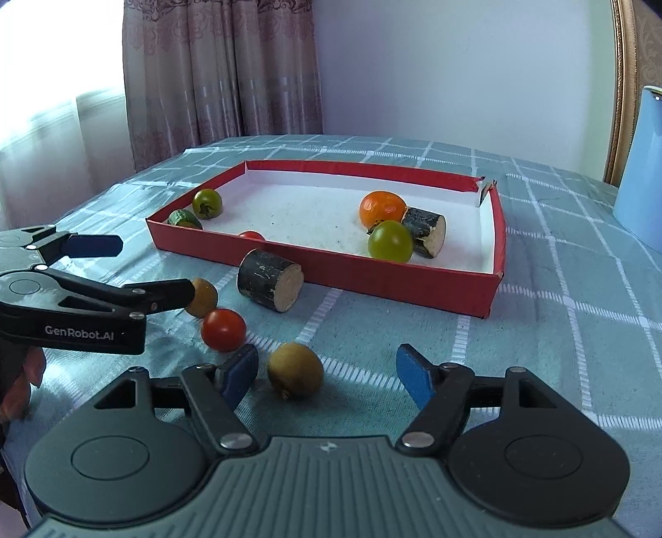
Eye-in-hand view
The real-world width of the yellow-brown round fruit at pixel (295, 371) is close to 2.8cm.
The green tomato at pixel (389, 241) appears at a camera distance of 22.3cm.
Of the orange at pixel (380, 206) and the yellow-brown round fruit at pixel (295, 371), the more remote from the camera is the orange.
